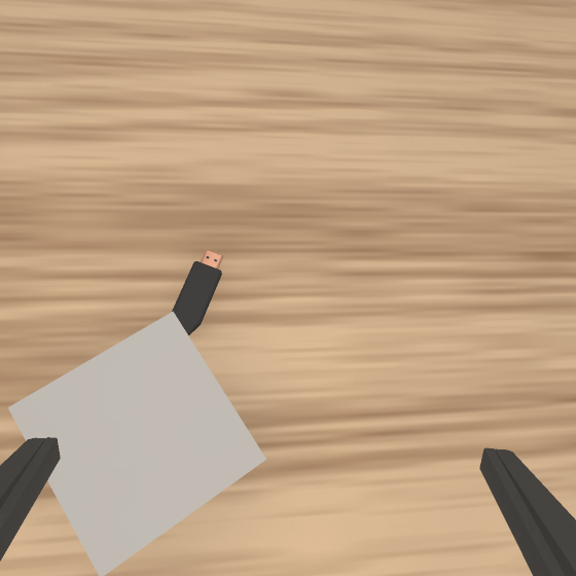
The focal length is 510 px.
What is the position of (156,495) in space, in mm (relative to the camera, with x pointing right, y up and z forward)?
(-37, -59, 145)

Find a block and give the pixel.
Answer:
[138,440]

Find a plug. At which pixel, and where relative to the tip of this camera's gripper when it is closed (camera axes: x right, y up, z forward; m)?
[198, 291], offset (-0.034, 0.035, 0.099)

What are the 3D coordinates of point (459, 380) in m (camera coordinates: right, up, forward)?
(0.075, -0.040, 0.224)

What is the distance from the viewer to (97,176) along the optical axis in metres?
0.229

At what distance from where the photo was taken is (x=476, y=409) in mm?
221

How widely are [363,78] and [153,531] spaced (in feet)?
0.747

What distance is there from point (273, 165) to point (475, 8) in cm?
15.9

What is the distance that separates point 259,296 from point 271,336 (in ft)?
0.060

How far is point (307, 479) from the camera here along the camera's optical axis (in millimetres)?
203

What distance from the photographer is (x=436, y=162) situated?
0.256 metres

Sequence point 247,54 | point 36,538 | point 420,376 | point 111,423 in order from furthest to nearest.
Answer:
point 247,54, point 420,376, point 36,538, point 111,423

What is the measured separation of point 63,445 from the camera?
14.6 centimetres

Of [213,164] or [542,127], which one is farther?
[542,127]

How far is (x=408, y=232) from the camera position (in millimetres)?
242

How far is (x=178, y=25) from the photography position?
260 millimetres

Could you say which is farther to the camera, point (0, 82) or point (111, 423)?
point (0, 82)

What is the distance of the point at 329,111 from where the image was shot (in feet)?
0.842

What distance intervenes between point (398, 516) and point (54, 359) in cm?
15.0
